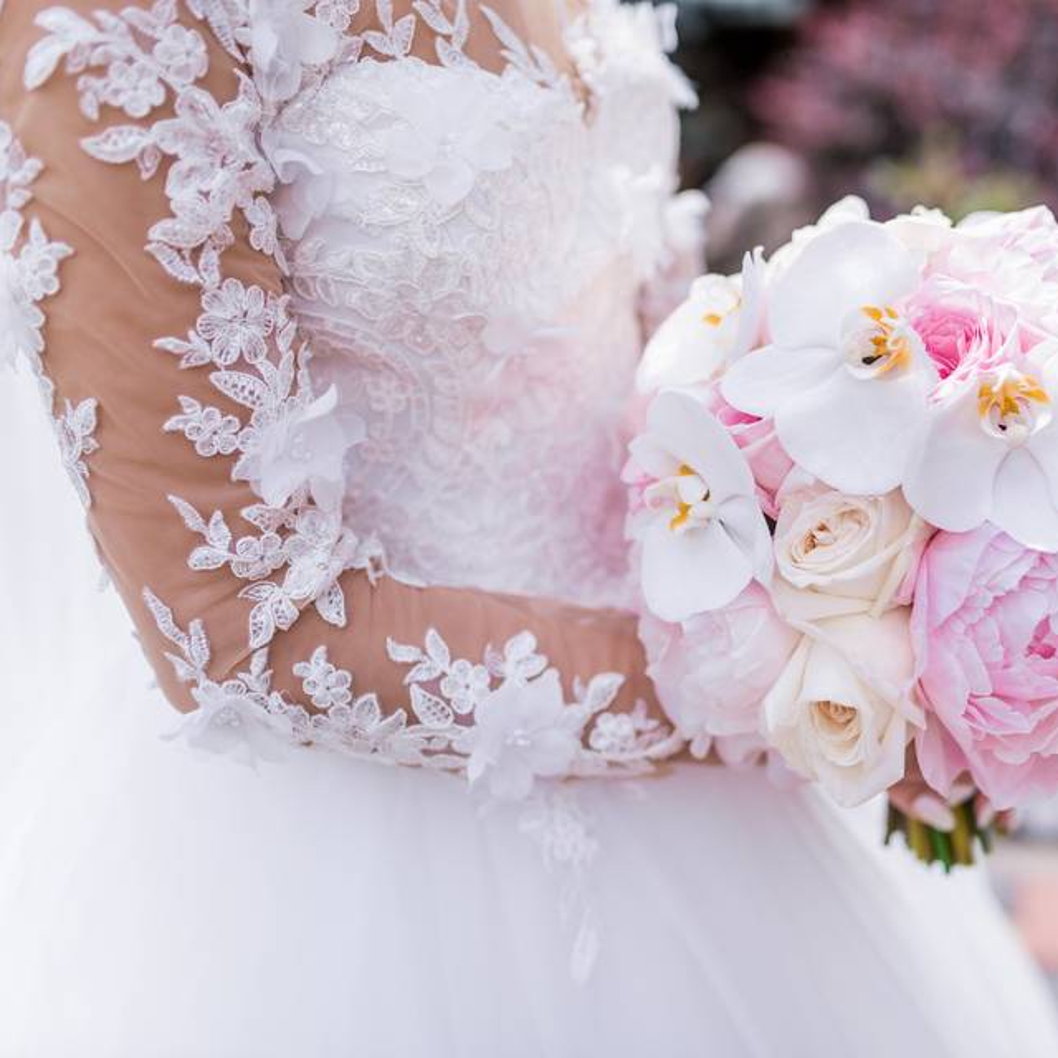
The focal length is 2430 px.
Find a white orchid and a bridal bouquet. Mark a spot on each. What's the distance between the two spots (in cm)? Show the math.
White orchid: at (840, 359), depth ≈ 90.5 cm
Bridal bouquet: at (928, 508), depth ≈ 89.4 cm
Offset in the image plane ≈ 6.4 cm
Depth offset = 90.5 - 89.4 = 1.1 cm
Total distance = sqrt(offset in the image plane^2 + depth offset^2) = sqrt(6.4^2 + 1.1^2) = 6.5 cm
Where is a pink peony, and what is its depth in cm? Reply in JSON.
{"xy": [1048, 648], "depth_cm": 89.7}
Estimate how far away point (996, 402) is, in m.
0.893
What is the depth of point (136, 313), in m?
0.884
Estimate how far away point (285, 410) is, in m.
0.924
